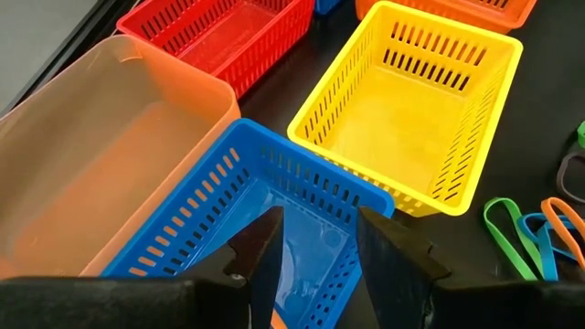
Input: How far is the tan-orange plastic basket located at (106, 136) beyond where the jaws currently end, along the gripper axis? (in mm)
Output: 149
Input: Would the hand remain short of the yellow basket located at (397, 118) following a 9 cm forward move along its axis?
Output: yes
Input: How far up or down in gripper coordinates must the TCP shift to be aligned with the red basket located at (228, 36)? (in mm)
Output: 80 up
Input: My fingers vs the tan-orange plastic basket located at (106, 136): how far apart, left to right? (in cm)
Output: 17.3 to the left
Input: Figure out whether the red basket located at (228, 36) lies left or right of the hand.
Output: left
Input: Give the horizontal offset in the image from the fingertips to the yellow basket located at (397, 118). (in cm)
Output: 7.6 to the right
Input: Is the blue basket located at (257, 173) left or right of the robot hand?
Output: left
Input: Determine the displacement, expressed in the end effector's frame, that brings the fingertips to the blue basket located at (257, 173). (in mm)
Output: 40 to the left, then 26 down, then 116 forward
